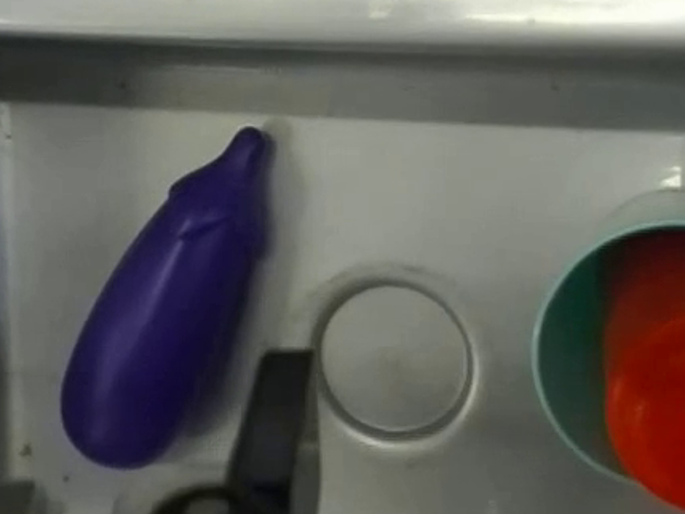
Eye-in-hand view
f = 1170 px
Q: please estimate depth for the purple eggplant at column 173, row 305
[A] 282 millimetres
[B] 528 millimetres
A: [A] 282 millimetres
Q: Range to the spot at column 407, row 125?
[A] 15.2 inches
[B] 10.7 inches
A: [B] 10.7 inches
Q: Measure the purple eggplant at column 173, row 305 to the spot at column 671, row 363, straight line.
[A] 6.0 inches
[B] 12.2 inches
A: [A] 6.0 inches
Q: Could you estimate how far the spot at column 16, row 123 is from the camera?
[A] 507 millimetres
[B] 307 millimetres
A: [B] 307 millimetres
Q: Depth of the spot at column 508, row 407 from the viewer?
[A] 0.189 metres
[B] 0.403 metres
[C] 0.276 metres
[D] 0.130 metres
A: [C] 0.276 metres
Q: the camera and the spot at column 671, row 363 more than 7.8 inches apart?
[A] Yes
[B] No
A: [B] No
